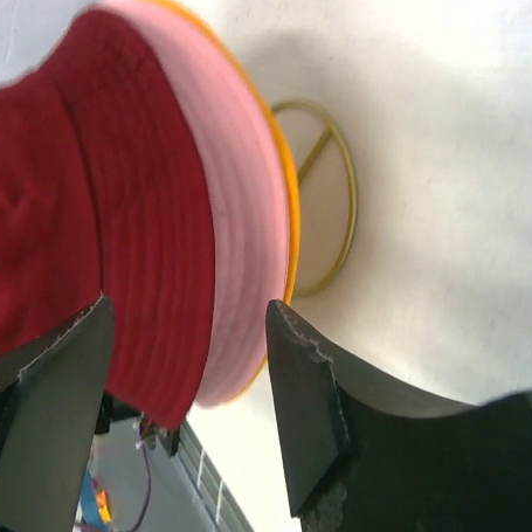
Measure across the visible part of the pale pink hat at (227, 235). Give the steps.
True span ≈ 18.4 cm
Edges: (173, 13), (259, 366)
Apparent span = √((259 - 173)² + (366 - 13)²) = 363 px
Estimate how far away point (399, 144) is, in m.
0.249
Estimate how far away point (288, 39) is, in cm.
32.1
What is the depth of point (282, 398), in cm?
12.1
